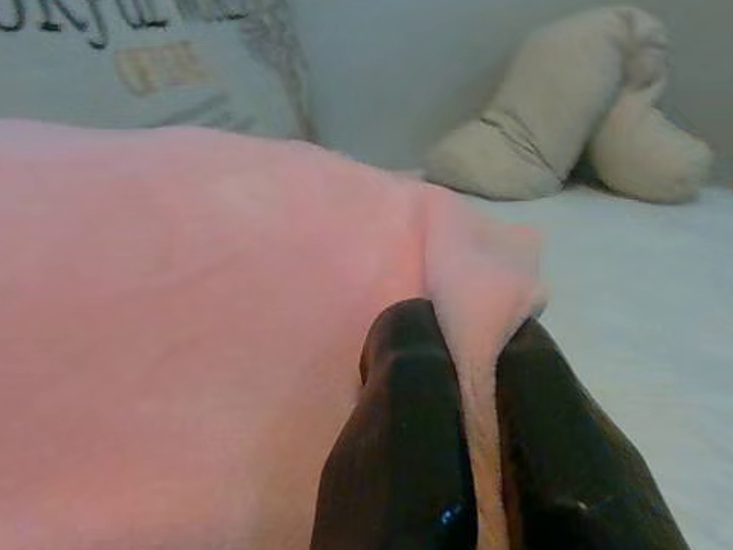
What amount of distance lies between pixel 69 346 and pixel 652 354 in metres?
0.561

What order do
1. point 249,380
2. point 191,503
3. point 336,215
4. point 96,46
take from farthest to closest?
point 96,46, point 336,215, point 249,380, point 191,503

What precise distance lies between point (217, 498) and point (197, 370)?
0.027 m

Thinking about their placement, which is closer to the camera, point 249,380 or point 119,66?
point 249,380

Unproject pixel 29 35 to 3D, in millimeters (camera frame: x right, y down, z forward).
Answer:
(-238, -169, 462)

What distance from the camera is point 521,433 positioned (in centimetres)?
6.2

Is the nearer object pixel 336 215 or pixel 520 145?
pixel 336 215

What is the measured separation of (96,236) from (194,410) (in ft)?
0.145

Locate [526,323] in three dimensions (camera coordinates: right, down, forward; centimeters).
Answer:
(2.1, 0.6, 8.0)

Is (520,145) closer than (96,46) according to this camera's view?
No

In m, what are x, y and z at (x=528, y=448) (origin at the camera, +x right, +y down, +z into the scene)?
(0.016, 0.017, 0.060)

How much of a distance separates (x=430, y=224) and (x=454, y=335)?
0.151 ft

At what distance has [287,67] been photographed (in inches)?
41.23

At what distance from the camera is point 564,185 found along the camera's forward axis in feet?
3.498

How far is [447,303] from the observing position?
0.276 feet

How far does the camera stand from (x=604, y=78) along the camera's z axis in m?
0.975

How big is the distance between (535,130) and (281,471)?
3.279 ft

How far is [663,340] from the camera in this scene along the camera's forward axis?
0.586 metres

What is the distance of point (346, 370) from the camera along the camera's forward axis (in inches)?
3.88

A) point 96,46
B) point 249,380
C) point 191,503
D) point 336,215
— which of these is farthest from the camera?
point 96,46

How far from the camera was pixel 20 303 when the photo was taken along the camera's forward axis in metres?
0.104

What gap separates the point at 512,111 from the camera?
3.377 ft

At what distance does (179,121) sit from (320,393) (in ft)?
1.969
